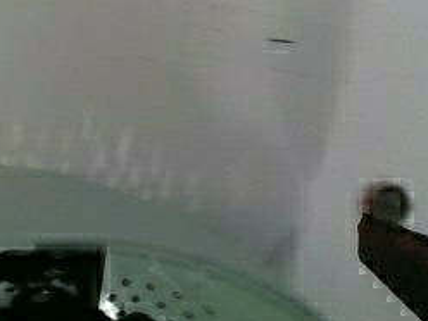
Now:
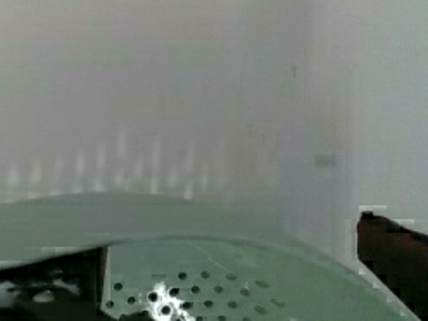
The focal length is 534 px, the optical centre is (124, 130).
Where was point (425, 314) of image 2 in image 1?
on the gripper
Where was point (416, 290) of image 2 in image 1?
on the gripper
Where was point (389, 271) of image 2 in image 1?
on the gripper
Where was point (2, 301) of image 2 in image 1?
on the gripper
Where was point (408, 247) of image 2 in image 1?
on the gripper
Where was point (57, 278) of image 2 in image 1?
on the gripper
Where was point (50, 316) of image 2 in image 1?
on the gripper
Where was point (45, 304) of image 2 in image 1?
on the gripper
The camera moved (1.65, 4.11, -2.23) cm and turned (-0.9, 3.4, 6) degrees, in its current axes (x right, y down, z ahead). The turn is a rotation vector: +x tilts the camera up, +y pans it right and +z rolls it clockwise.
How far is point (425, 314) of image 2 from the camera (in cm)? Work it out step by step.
In image 1: it moves with the camera, so can't triangulate
Depth ≈ 13.5 cm
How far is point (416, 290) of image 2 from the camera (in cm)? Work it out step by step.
In image 1: it moves with the camera, so can't triangulate
Depth ≈ 14.0 cm
